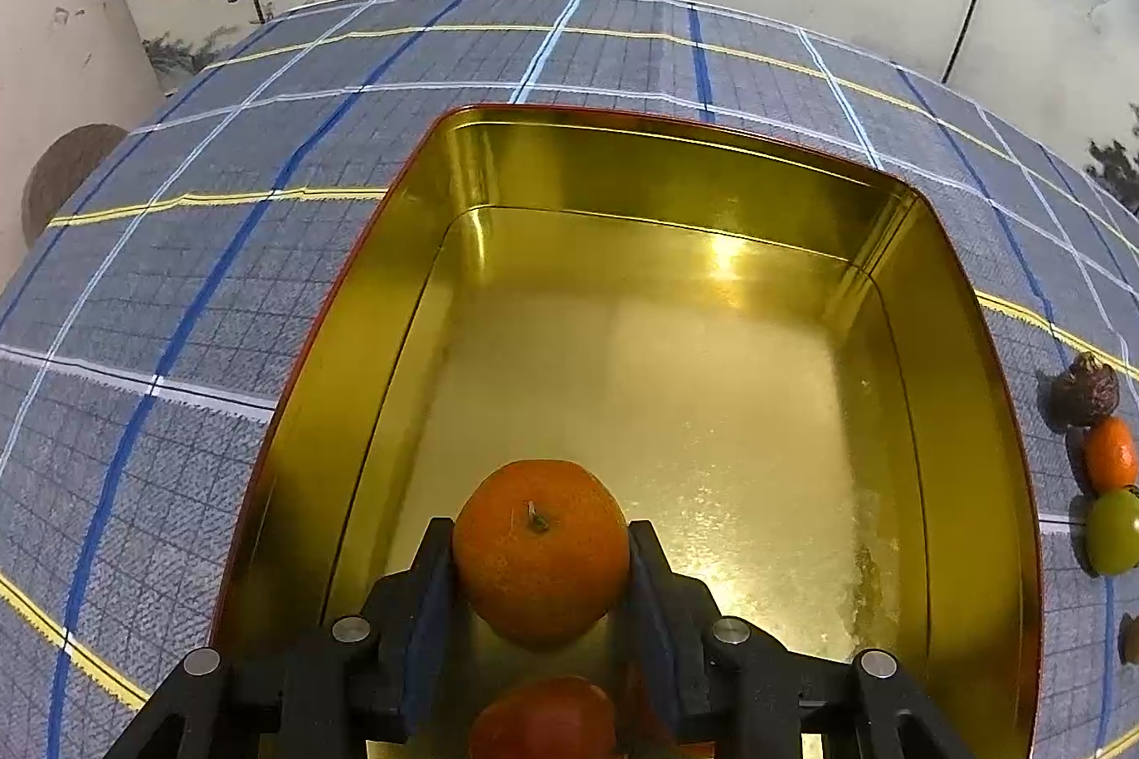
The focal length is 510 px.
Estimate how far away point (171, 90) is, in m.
1.051
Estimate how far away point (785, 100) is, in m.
0.251
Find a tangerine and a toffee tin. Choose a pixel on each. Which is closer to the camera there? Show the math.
Tangerine: pixel (541, 550), depth ≈ 9.8 cm
Toffee tin: pixel (944, 368), depth ≈ 12.4 cm
Comparison: 9.8 < 12.4
Closer: tangerine
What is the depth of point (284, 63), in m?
0.307
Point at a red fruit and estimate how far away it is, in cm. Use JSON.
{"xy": [549, 741], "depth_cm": 8.2}
